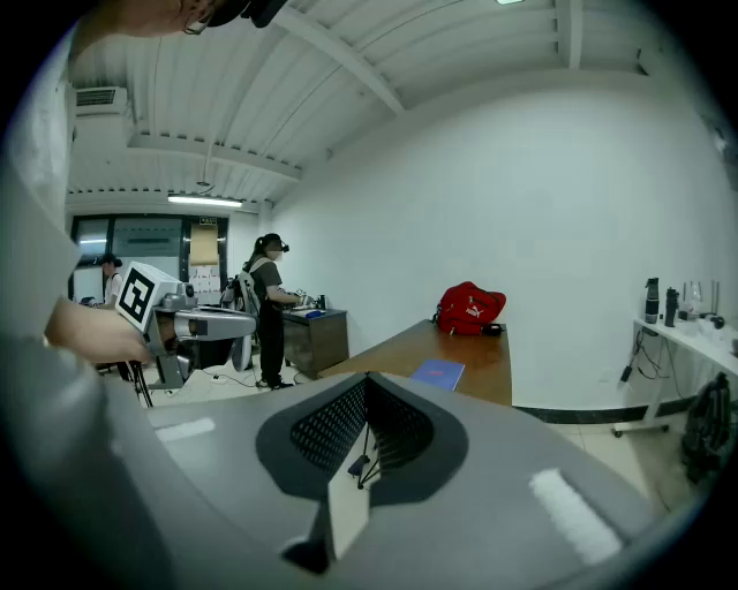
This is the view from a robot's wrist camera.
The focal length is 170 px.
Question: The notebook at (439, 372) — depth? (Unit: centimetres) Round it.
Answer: Somewhere near 55 centimetres.

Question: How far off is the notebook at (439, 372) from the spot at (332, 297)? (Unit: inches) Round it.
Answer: Around 66 inches, point to point.

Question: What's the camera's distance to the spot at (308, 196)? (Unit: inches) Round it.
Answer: I'd say 89 inches.

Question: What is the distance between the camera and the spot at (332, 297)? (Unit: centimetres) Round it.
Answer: The camera is 205 centimetres from the spot at (332, 297).

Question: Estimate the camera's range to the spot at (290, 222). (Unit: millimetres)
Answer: The depth is 2650 millimetres.

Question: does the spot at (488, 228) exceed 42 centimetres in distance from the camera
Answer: yes

